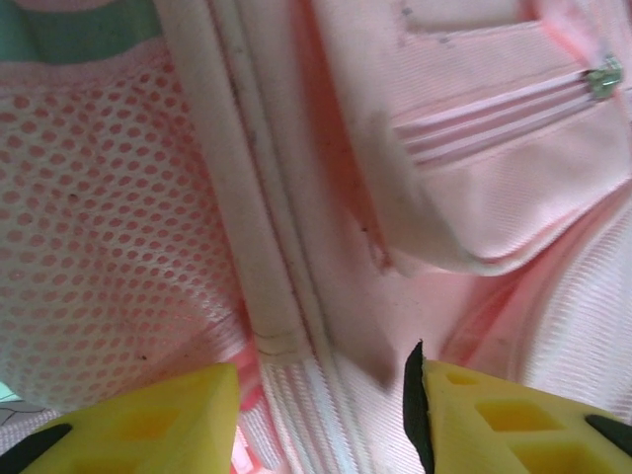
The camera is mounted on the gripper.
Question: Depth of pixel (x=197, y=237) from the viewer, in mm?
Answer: Roughly 86 mm

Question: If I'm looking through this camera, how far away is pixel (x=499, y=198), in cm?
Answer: Roughly 9.8 cm

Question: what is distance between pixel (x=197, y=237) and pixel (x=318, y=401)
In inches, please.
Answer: Roughly 1.9 in

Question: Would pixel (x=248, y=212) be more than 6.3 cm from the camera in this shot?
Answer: Yes

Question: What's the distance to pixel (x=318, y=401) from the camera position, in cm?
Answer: Roughly 9.3 cm

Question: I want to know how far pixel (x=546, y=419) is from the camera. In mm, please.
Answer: Roughly 64 mm

